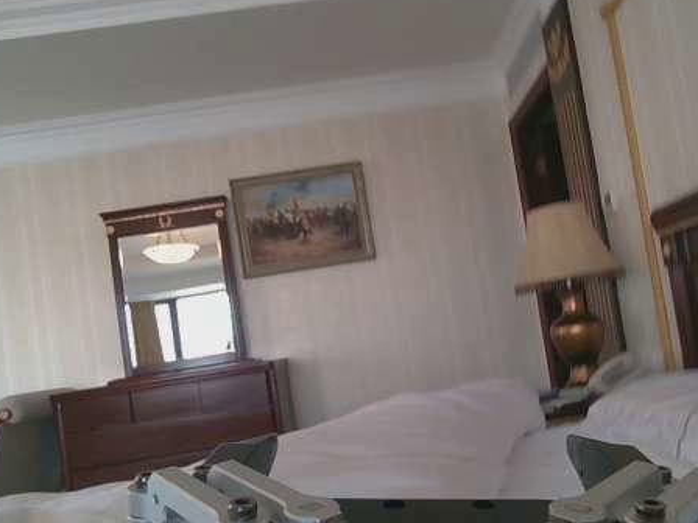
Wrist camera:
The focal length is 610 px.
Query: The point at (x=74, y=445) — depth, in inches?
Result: 119.3
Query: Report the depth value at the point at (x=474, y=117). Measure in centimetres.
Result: 361.8
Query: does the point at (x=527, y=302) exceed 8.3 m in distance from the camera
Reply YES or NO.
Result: NO
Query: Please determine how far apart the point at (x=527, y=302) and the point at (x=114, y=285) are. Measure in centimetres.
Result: 234.2
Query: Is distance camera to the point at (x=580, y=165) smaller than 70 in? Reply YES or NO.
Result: NO
